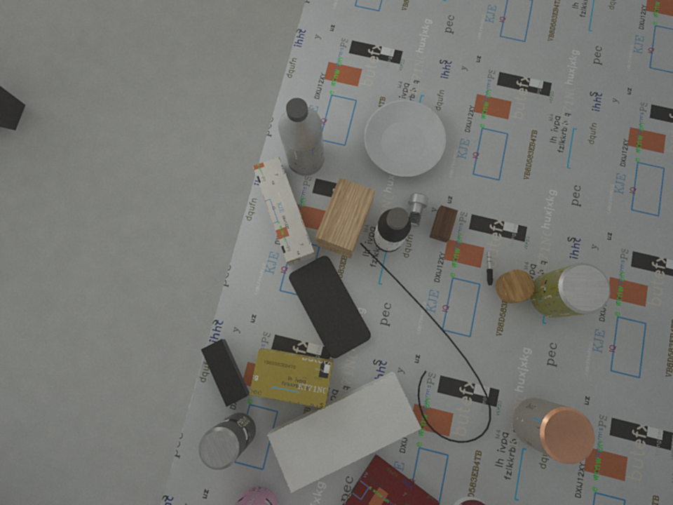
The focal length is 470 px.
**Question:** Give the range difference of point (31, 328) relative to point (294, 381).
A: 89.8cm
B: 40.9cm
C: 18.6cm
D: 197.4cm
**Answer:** A

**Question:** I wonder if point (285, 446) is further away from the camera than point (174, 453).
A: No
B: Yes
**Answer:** A

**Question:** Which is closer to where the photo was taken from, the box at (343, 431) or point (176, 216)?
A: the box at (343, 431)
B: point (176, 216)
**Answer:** A

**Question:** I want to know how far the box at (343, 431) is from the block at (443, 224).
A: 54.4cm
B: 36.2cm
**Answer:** B

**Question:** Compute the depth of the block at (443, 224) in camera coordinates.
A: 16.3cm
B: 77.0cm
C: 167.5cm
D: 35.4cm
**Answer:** B

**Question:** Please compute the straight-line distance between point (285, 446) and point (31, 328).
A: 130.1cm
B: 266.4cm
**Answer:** A

